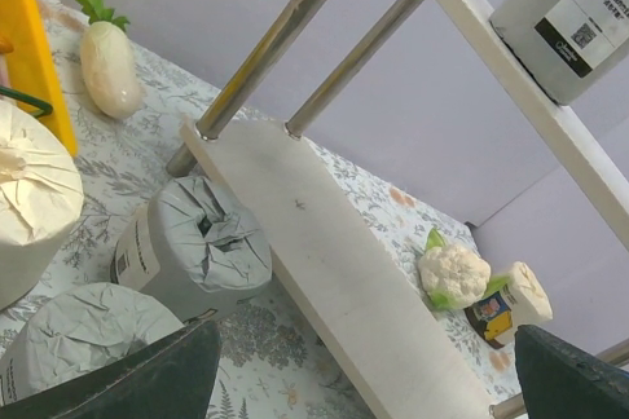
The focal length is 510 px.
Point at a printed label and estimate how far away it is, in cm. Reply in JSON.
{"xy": [603, 10], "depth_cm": 38.7}
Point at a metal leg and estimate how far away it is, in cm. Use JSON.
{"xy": [246, 73], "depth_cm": 49.7}
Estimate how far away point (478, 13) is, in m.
0.39
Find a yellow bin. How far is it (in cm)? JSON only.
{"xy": [13, 1], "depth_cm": 47.9}
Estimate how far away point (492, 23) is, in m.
0.43
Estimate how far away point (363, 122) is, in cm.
87.8
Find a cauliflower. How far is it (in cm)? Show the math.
Location: (453, 270)
Endpoints: (420, 260), (483, 295)
Span in the image = sqrt((483 - 420)**2 + (295 - 260)**2) = 72 px
Real span ~ 11.8 cm
Depth = focal length * real span / span in the image = 510 * 11.8 / 72 = 83.6 cm
